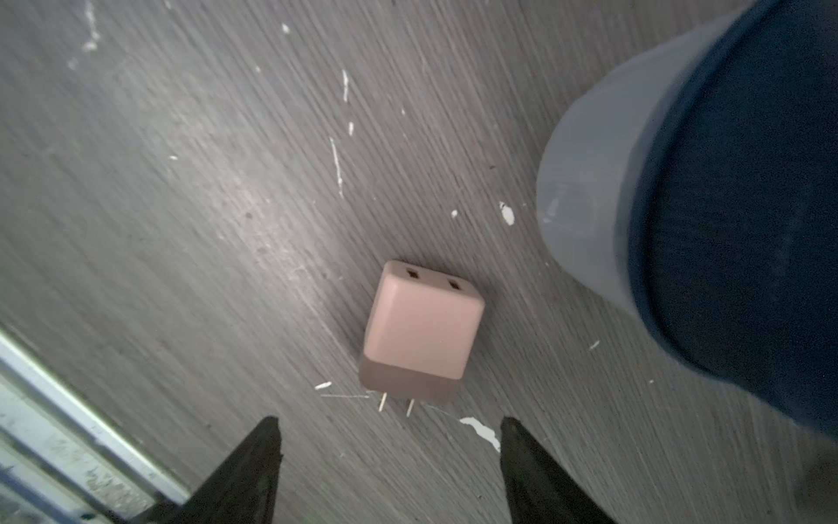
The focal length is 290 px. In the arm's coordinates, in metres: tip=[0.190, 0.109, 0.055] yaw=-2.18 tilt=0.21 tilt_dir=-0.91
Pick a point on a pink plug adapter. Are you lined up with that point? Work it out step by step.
Pink plug adapter: pixel (424, 328)
Where the gripper would land: (402, 388)
Gap right in the picture ~ 0.008 m
Gap up in the picture ~ 0.024 m
Picture right, in the arm's axes = (cos(yaw), sin(yaw)) = (cos(-2.18), sin(-2.18)) = (-0.572, -0.820)
Picture up, in the arm's axes = (-sin(yaw), cos(yaw)) = (0.820, -0.572)
Move = gap right * picture right + gap up * picture up = 0.008 * (-0.572, -0.820) + 0.024 * (0.820, -0.572) = (0.015, -0.020) m
Goal = tip + move = (0.190, 0.109) + (0.015, -0.020) = (0.205, 0.089) m
Distance to move = sqrt(0.015**2 + (-0.020)**2) = 0.025 m
Lined up (within 0.02 m)? 0.025 >= 0.02, so no
